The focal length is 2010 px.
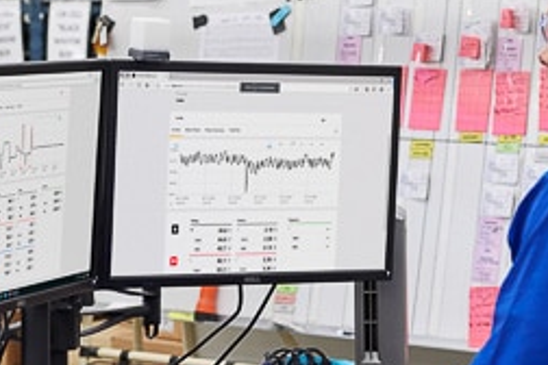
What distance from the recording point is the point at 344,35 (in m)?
5.86

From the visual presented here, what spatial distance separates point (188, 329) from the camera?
18.8 feet

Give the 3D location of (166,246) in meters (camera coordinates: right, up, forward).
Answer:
(-0.16, -0.10, 3.04)

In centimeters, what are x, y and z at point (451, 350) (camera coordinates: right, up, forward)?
(50, -47, 564)

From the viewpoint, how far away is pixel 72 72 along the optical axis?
2.75m

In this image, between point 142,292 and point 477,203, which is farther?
point 477,203

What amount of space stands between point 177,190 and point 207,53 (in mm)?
3112

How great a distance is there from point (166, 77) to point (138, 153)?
0.40 ft

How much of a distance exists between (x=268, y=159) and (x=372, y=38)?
272 cm

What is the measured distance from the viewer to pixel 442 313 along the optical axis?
549 cm

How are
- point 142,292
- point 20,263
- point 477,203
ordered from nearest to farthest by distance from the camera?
point 20,263 < point 142,292 < point 477,203

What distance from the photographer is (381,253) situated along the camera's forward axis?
3.22 m

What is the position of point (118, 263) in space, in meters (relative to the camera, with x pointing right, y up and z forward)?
(-0.23, -0.12, 2.99)

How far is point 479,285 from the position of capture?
17.7 ft

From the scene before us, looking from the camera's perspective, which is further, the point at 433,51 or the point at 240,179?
the point at 433,51

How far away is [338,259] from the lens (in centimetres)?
319

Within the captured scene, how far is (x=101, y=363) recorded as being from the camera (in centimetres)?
583

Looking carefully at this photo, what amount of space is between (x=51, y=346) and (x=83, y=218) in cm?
19

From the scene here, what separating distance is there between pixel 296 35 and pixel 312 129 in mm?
2813

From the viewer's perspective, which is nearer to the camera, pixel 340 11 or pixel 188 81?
pixel 188 81

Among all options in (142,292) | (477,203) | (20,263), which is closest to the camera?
(20,263)

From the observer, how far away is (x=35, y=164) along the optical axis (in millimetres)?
2646

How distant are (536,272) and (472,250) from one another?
10.5 ft
